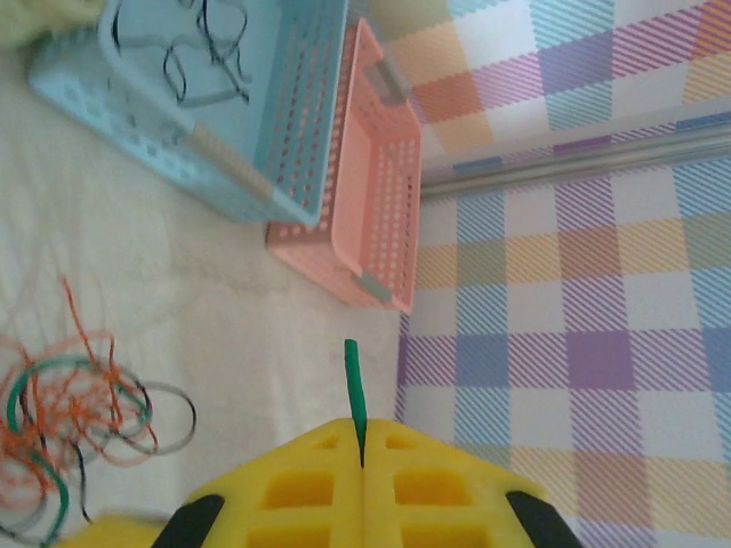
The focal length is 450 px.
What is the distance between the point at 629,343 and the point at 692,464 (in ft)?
0.558

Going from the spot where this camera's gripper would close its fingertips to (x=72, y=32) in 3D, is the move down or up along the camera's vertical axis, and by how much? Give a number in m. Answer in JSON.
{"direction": "up", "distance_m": 0.160}

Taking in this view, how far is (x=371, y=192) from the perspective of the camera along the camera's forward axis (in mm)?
655

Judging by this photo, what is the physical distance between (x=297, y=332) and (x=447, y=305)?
0.393m

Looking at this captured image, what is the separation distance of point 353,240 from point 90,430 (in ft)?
1.302

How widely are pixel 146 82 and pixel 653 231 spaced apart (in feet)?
2.418

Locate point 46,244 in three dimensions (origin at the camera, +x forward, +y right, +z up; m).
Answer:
(0.262, -0.185, 0.018)

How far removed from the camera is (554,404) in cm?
67.6

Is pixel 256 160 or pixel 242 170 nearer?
pixel 242 170

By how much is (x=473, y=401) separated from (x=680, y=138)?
0.527m

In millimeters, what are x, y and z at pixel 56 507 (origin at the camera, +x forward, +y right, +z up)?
(255, -174, -133)

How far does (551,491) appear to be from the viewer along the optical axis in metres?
0.628

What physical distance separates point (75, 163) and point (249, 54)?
22.8 cm

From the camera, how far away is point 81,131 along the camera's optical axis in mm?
287

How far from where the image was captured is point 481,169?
2.723 feet

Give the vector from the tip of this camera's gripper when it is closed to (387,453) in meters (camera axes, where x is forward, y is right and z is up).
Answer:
(-0.018, 0.004, 0.005)

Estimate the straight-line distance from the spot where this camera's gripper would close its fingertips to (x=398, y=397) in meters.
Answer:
0.719

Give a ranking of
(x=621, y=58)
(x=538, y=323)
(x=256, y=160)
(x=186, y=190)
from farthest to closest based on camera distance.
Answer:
1. (x=538, y=323)
2. (x=621, y=58)
3. (x=256, y=160)
4. (x=186, y=190)

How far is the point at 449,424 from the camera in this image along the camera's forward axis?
2.404 feet

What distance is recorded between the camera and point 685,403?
60.4 cm

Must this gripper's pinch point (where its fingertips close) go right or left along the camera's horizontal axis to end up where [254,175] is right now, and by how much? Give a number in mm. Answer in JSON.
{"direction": "left", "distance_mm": 73}

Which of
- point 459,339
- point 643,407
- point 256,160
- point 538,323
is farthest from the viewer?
point 459,339

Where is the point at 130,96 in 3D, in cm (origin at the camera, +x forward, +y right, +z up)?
(24.9, -12.8, 10.0)

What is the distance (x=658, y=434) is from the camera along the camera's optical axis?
607 mm

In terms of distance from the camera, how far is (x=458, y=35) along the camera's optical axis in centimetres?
56.8

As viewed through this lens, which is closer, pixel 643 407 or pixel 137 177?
pixel 137 177

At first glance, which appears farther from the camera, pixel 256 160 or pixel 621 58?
pixel 621 58
